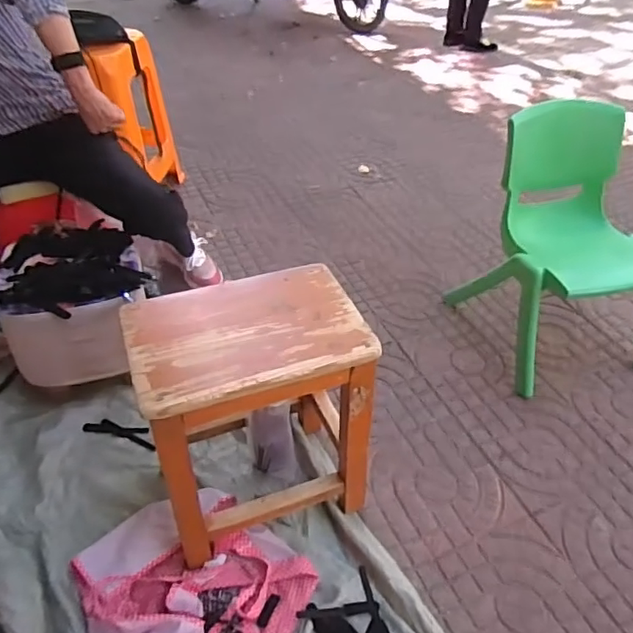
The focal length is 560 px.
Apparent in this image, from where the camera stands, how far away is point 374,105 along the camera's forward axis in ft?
7.43

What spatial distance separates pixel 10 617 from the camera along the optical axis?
730mm

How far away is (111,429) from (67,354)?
165mm

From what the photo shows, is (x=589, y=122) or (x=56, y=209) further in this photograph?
(x=56, y=209)

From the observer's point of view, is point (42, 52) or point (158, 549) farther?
point (42, 52)

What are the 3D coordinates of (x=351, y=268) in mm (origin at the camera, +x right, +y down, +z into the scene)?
(90, -124, 1449)

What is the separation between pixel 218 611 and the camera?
2.680 ft

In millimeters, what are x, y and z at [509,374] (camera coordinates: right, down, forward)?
(409, 123, 1187)

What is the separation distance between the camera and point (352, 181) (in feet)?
5.93

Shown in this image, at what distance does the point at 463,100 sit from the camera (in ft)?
7.55

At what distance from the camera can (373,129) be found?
2.10 meters

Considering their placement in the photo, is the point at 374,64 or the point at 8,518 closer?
the point at 8,518

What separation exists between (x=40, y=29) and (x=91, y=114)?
16.2cm

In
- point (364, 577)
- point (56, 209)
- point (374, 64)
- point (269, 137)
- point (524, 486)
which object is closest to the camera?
point (364, 577)

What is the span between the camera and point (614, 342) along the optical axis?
1279mm

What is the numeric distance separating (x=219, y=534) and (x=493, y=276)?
769mm

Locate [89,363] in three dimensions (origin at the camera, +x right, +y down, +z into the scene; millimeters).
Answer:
(-421, 87, 1039)

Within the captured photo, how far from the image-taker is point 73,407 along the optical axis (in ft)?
3.52

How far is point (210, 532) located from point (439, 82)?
221.0 centimetres

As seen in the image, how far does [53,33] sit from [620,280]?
45.42 inches

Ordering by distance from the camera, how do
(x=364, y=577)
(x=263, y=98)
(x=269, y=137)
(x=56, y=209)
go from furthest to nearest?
(x=263, y=98)
(x=269, y=137)
(x=56, y=209)
(x=364, y=577)

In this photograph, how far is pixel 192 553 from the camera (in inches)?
32.77

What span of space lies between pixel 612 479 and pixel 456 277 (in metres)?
0.61
